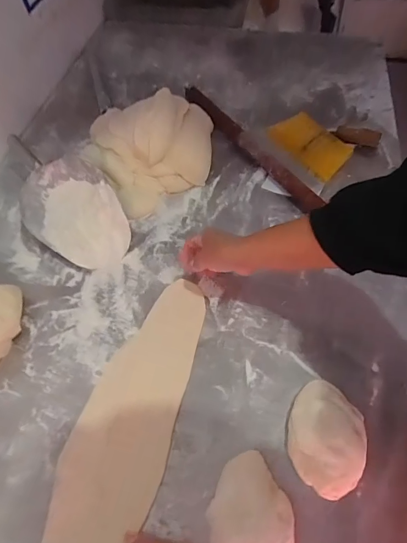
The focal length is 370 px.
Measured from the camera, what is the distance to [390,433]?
0.461 metres

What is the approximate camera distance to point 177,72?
912mm

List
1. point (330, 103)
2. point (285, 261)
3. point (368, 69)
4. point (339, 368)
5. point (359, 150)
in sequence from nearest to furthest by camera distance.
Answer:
1. point (285, 261)
2. point (339, 368)
3. point (359, 150)
4. point (330, 103)
5. point (368, 69)

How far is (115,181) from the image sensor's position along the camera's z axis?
2.246 feet

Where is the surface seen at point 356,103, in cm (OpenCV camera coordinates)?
(34.8, -38.0, 82.0)

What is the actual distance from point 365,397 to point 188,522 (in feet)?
0.856

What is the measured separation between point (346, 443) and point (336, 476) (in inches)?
1.49

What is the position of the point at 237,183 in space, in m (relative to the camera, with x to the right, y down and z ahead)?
(0.068, -0.168, 0.709)

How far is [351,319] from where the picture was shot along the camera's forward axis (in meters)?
0.544

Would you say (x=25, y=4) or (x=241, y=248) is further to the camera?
(x=25, y=4)

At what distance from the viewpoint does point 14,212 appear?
2.308 feet

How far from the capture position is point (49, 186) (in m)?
0.688

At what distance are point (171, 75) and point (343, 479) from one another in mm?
909

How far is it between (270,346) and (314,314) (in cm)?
9.2

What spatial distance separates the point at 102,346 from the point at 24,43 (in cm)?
78.7

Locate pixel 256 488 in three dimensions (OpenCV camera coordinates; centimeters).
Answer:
(5.9, 23.7, 40.2)

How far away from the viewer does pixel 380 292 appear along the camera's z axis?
1.800 feet

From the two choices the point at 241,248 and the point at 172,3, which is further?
the point at 172,3

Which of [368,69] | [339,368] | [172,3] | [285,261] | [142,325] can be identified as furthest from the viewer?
[172,3]

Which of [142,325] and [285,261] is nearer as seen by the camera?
[285,261]

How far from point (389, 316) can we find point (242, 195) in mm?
330

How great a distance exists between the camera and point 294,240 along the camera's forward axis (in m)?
0.432

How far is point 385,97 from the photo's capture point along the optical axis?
824mm
